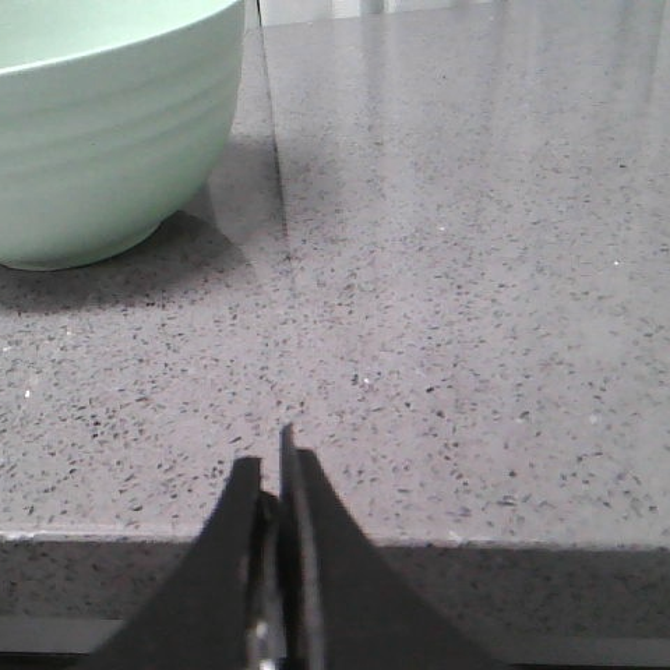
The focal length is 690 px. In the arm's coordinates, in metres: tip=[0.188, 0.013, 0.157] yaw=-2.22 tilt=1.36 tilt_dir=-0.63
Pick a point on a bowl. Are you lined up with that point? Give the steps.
Bowl: at (31, 131)
Going straight down, the gripper lands: below the image
Gap right in the image ≈ -0.075 m
Gap up in the image ≈ 0.143 m
Image right, in the arm's axes = (cos(yaw), sin(yaw)) = (cos(-2.22), sin(-2.22)) = (-0.605, -0.797)
Image up, in the arm's axes = (-sin(yaw), cos(yaw)) = (0.797, -0.605)
Move = gap right * image right + gap up * image up = -0.075 * (-0.605, -0.797) + 0.143 * (0.797, -0.605) = (0.159, -0.027) m
New position = tip + move = (0.188, 0.013) + (0.159, -0.027) = (0.347, -0.014) m
Length of the move = sqrt(0.159^2 + (-0.027)^2) = 0.161 m
Lined up (within 0.02 m)? 0.161 >= 0.02, so no
